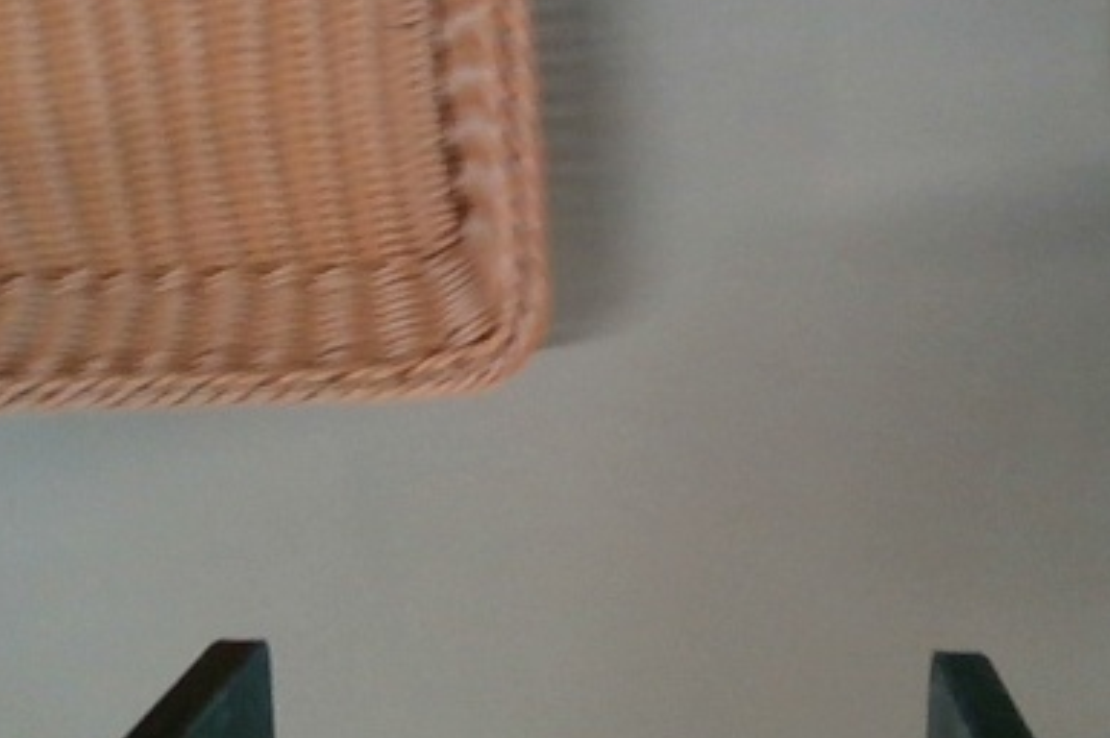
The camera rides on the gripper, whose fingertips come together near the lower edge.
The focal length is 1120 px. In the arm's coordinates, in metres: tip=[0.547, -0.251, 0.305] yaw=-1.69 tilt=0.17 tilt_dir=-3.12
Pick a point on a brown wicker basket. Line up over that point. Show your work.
Brown wicker basket: pixel (494, 131)
Spot straight below the gripper: (627, 252)
Gap right in the picture ≈ -0.043 m
Gap up in the picture ≈ 0.057 m
Picture right, in the arm's axes = (cos(yaw), sin(yaw)) = (cos(-1.69), sin(-1.69)) = (-0.119, -0.993)
Picture up, in the arm's axes = (-sin(yaw), cos(yaw)) = (0.993, -0.119)
Move = gap right × picture right + gap up × picture up = -0.043 × (-0.119, -0.993) + 0.057 × (0.993, -0.119) = (0.062, 0.036) m
Goal = tip + move = (0.547, -0.251) + (0.062, 0.036) = (0.609, -0.215) m
Distance to move = √(0.062² + 0.036²) = 0.072 m
Lined up before moving (within 0.02 m)? 0.072 ≥ 0.02, so no
